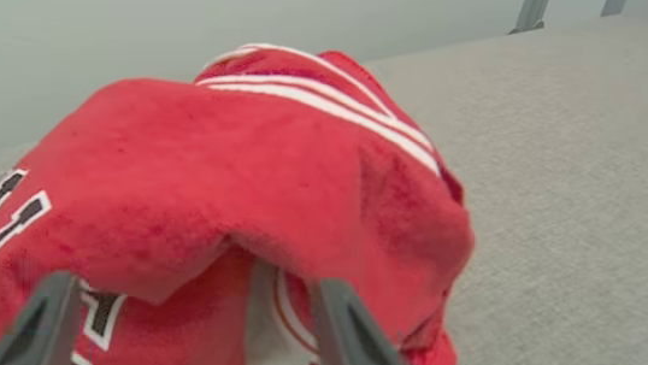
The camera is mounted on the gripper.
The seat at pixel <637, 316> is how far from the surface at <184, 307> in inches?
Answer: ~9.5 inches
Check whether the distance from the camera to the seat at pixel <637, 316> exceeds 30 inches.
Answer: No
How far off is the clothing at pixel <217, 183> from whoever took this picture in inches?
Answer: ~5.7 inches
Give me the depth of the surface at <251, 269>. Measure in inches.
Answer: ~6.4 inches
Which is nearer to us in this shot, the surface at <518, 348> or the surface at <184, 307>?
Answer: The surface at <184, 307>
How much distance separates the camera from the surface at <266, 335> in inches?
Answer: ~7.2 inches
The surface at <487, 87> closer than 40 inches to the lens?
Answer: Yes
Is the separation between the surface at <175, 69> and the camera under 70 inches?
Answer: Yes
